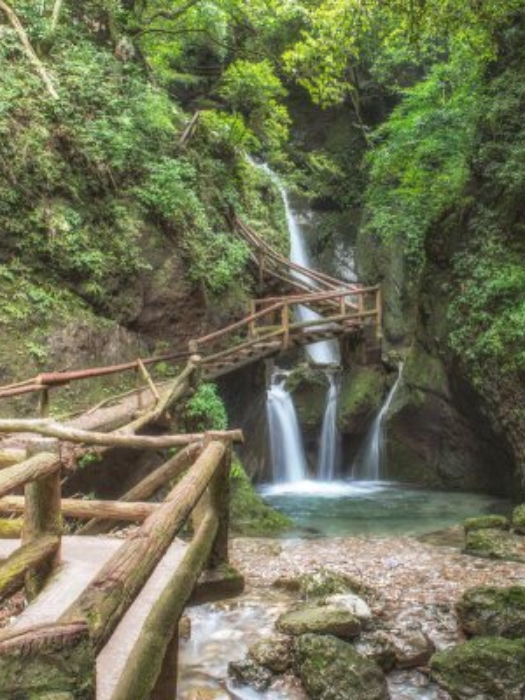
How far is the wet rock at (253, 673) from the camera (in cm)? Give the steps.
Edges: (228, 663), (270, 685)
Actual size ≈ 40.7 cm
Size in the image = sqrt((270 - 228)^2 + (685 - 663)^2) = 47 px
Focal length ≈ 610 px
Depth = focal length * actual size / size in the image = 610 * 40.7 / 47 = 528.2 cm
